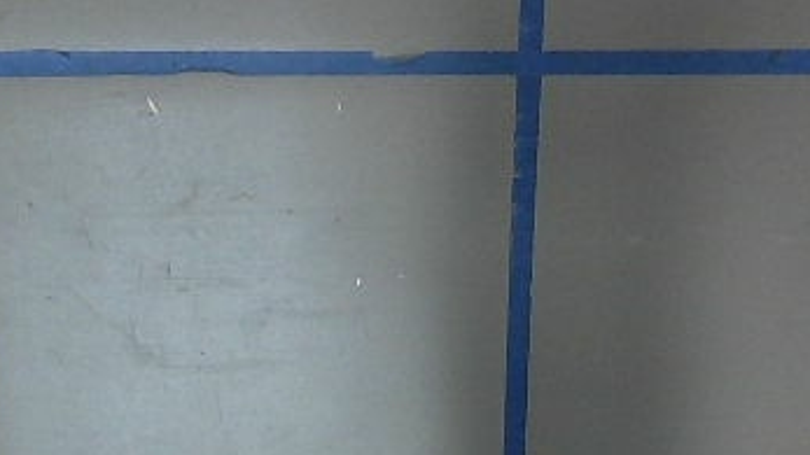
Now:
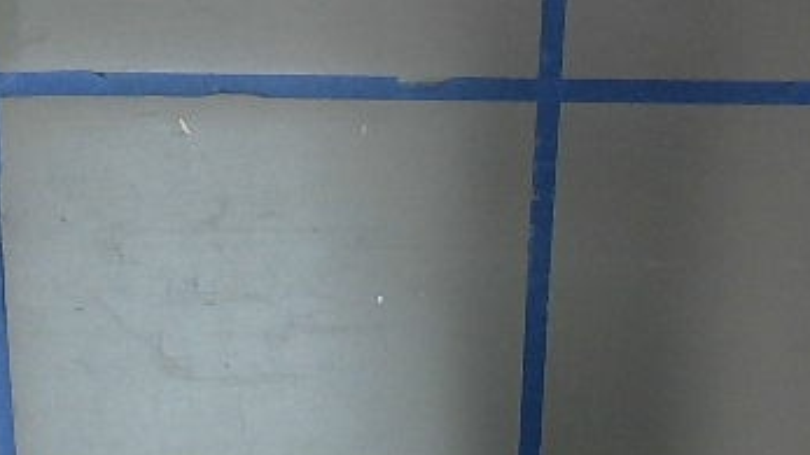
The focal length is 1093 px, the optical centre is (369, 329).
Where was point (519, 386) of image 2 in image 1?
[503, 369]
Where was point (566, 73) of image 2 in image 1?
[546, 45]
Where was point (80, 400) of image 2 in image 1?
[53, 390]
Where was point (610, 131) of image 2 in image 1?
[593, 105]
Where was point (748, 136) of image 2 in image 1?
[736, 108]
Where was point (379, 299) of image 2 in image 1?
[358, 282]
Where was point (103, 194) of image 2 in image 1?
[71, 178]
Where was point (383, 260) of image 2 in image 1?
[362, 241]
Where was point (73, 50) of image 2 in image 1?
[35, 28]
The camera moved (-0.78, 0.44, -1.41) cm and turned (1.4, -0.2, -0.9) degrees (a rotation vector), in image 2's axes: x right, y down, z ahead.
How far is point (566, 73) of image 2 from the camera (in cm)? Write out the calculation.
Same point in image 1: (546, 45)
Lens distortion: small
Corrected for the turn = (546, 45) rotated by (-1.4, 0.2, 0.9) degrees = (553, 76)
Parallax in x = 553 - 566 = -13 px
Pixels from centre = 553 - 369 = 184 px
Depth = (focal length * move right - pixels from centre * move ahead) / parallax = (1093 * (-0.78) - 184 * (-1.41)) / (-13) = (-852.54 - (-259.44)) / (-13) = -593.1 / (-13) = 45.6 cm
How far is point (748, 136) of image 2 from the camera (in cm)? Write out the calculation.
Same point in image 1: (736, 108)
Lens distortion: small
Corrected for the turn = (736, 108) rotated by (-1.4, 0.2, 0.9) degrees = (742, 141)
Parallax in x = 742 - 748 = -6 px, too small to triangulate
Estimated depth: about 46.7 cm
